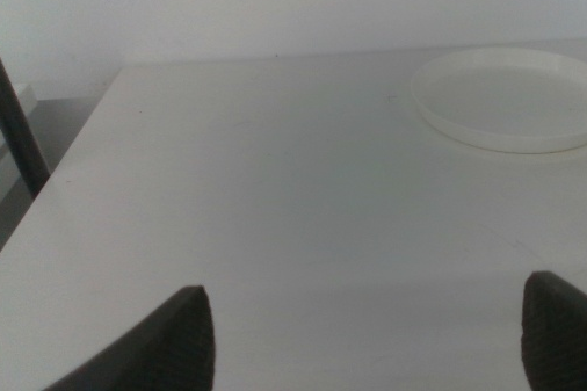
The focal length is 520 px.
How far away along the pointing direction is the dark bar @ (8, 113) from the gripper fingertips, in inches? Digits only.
10.9

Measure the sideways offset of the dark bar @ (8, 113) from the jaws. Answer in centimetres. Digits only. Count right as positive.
-25.5

